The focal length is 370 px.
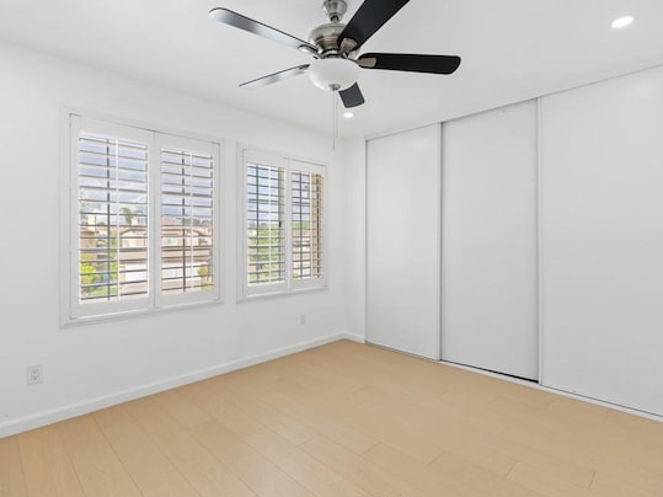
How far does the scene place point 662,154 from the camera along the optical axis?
2.57 m

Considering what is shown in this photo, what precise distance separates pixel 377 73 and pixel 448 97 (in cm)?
86

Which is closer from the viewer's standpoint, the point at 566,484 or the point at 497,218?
the point at 566,484

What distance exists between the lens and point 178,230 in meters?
3.08

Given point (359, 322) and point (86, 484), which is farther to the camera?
point (359, 322)

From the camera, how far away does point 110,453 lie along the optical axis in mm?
2115

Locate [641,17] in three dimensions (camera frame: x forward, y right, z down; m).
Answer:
(2.09, 1.73, -1.29)

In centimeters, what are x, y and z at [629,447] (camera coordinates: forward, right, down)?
(224, 181, 121)

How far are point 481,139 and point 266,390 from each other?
3004 mm

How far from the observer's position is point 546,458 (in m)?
2.12

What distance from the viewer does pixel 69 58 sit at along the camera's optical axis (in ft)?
8.23

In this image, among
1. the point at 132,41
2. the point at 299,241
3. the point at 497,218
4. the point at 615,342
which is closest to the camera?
the point at 132,41

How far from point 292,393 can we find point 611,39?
3.31 m

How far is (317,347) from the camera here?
4.25m

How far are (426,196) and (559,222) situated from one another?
4.19ft

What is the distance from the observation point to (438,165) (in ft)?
12.4

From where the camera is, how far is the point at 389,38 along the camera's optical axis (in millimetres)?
2275

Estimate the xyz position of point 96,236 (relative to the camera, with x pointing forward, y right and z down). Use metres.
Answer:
(2.61, -1.70, -0.08)

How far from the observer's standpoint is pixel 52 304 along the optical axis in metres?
2.46

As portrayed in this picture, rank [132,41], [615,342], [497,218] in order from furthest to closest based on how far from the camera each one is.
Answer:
[497,218], [615,342], [132,41]

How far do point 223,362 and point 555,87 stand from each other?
370 cm

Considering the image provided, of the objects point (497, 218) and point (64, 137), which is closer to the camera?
point (64, 137)

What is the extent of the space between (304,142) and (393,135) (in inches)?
39.9
